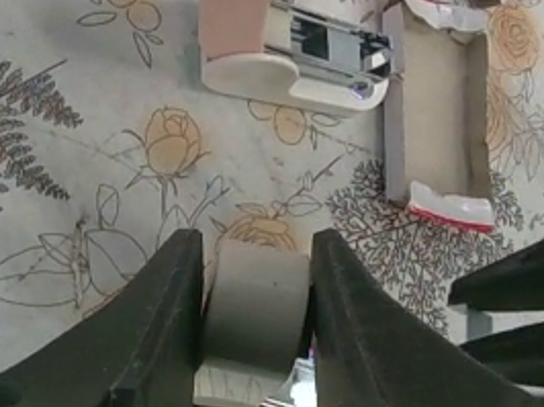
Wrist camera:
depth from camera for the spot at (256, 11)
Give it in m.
About 0.175 meters
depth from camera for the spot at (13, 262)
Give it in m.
About 0.180 meters
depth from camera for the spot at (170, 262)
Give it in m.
About 0.124 meters
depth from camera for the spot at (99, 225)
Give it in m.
About 0.193 meters
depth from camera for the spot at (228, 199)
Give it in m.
About 0.214 meters
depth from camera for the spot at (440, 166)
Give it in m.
About 0.258 meters
